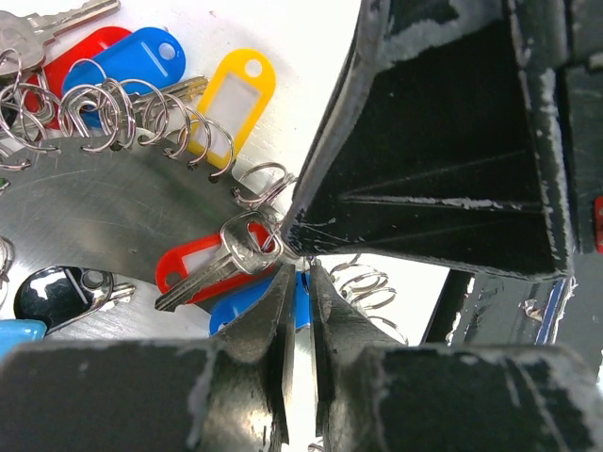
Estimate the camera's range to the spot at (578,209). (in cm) 6.6
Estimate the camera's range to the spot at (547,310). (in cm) 21.1
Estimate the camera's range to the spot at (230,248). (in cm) 14.3
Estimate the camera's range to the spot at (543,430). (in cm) 2.9
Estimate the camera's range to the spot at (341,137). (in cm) 7.8
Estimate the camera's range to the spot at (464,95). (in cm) 6.2
